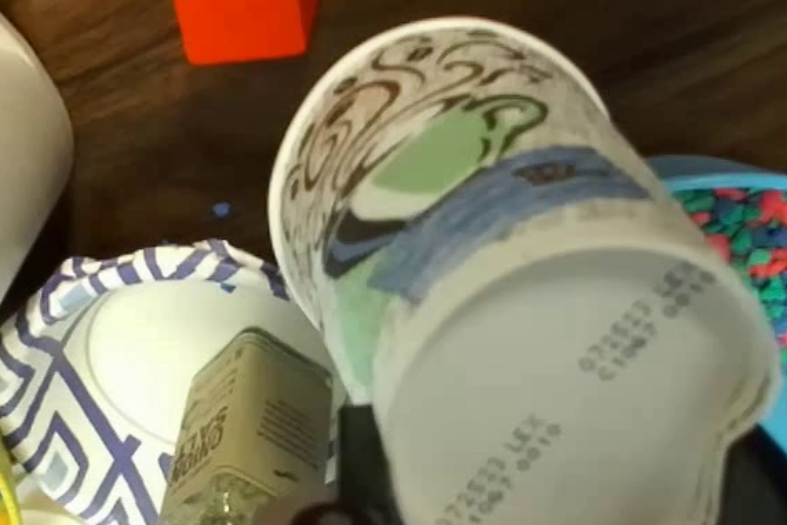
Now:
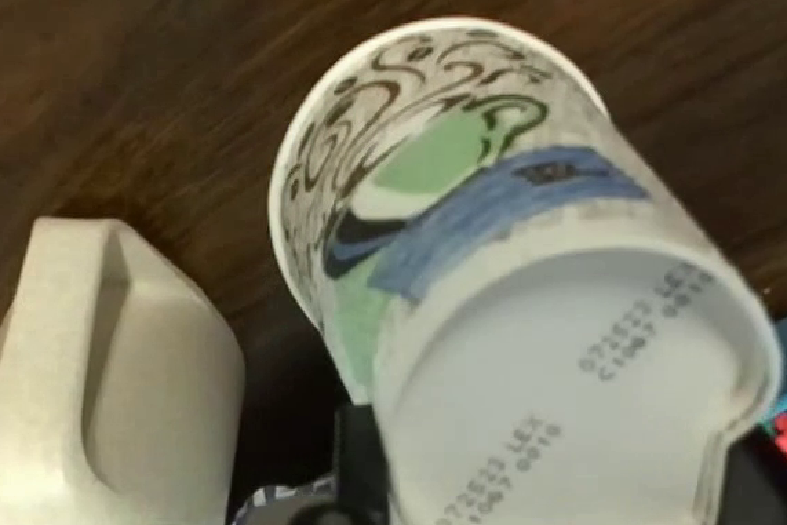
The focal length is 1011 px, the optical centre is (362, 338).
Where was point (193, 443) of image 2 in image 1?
out of view
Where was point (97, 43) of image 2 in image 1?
out of view
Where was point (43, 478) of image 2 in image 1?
out of view
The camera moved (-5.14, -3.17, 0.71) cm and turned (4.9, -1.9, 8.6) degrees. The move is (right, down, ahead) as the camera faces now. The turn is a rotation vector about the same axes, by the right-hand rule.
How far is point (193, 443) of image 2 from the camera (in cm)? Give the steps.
Same point in image 1: out of view, so can't triangulate
Estimated depth ~ 26.9 cm
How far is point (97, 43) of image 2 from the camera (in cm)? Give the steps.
Same point in image 1: out of view, so can't triangulate
Estimated depth ~ 27.0 cm
